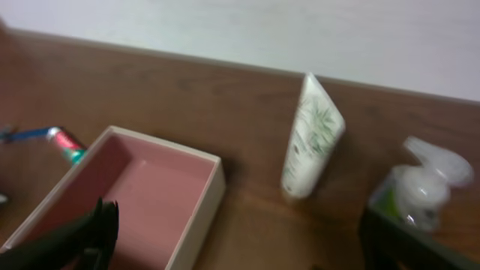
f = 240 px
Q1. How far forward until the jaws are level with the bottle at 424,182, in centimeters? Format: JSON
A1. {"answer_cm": 13.1}

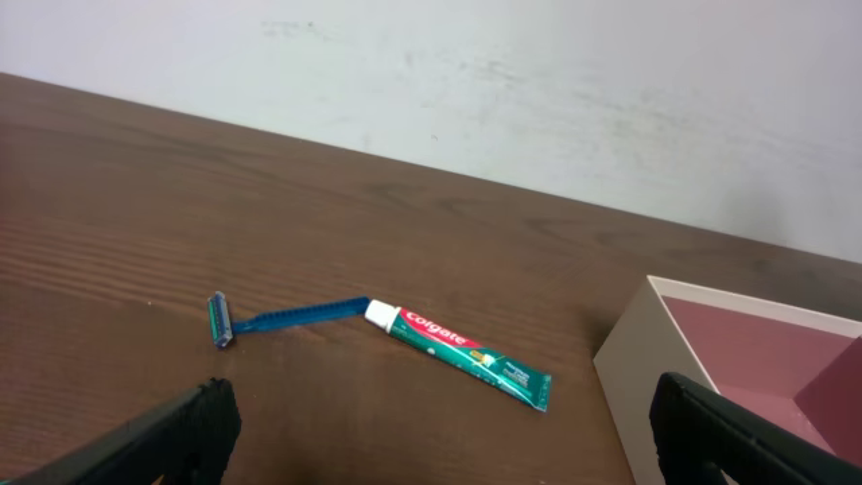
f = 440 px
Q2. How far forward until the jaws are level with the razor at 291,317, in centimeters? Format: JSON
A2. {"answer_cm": 19.5}

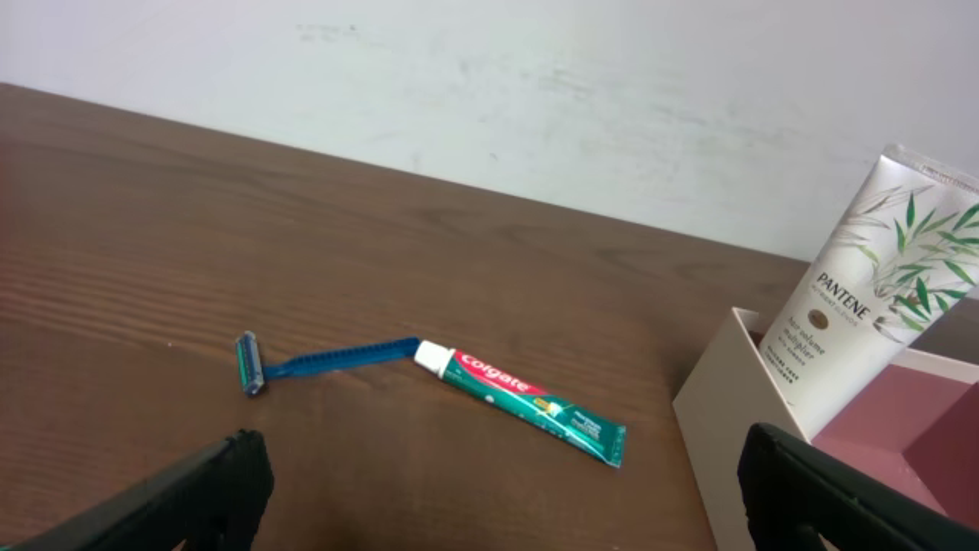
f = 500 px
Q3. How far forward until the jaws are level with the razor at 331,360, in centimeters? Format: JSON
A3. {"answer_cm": 19.5}

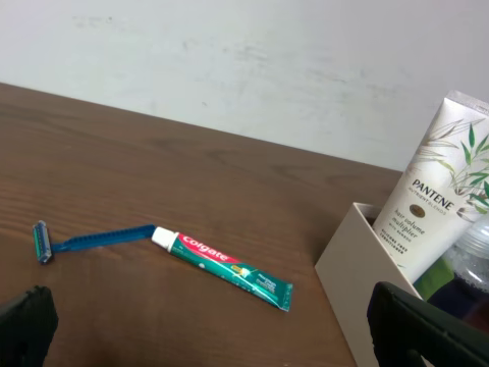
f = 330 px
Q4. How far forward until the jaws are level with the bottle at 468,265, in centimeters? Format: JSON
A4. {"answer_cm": 13.3}

